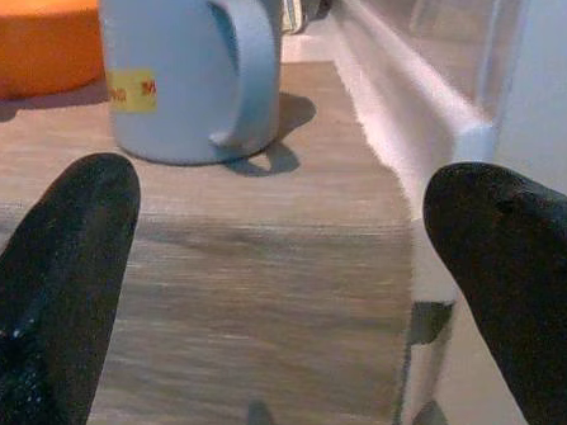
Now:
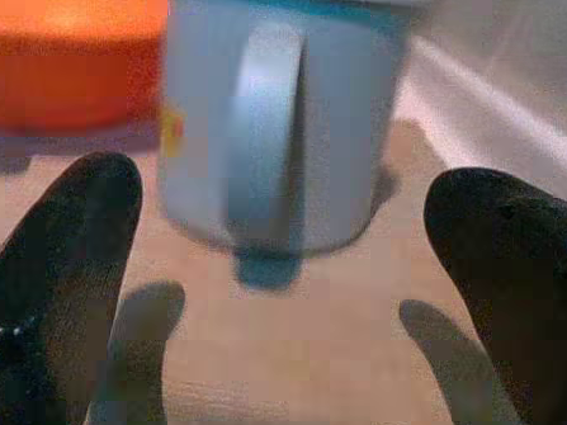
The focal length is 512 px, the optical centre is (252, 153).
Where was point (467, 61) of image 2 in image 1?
[373, 8]
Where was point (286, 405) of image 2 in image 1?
[175, 212]
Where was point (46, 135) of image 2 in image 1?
[29, 96]
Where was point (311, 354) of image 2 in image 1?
[197, 190]
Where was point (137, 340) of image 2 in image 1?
hidden
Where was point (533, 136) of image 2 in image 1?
[394, 53]
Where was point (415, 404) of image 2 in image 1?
[257, 206]
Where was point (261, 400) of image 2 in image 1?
[160, 211]
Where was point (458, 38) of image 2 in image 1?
out of view
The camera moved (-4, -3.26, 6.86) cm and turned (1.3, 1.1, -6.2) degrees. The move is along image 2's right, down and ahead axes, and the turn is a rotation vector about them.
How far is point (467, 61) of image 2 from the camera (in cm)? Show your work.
In image 1: (373, 8)
Lens distortion: small
With the camera's turn undone = (373, 8) rotated by (-1.3, -1.1, 6.2) degrees = (376, 34)
Shift in x = 376 - 467 = -91 px
Pixels from centre = 376 - 252 = 124 px
Depth = (focal length * move right - pixels from centre * move ahead) / shift = (512 * (-4) - 124 * 6.86) / (-91) = (-2048 - 850.64) / (-91) = -2898.64 / (-91) = 31.9 cm
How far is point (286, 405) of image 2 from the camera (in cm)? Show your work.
In image 1: (175, 212)
Lens distortion: small
With the camera's turn undone = (175, 212) rotated by (-1.3, -1.1, 6.2) degrees = (158, 215)
Shift in y = 215 - 405 = -190 px
Pixels from centre = 215 - 153 = 62 px
Depth = (focal length * move down - pixels from centre * move ahead) / shift = (512 * (-3.26) - 62 * 6.86) / (-190) = (-1669.12 - 425.32) / (-190) = -2094.44 / (-190) = 11.0 cm
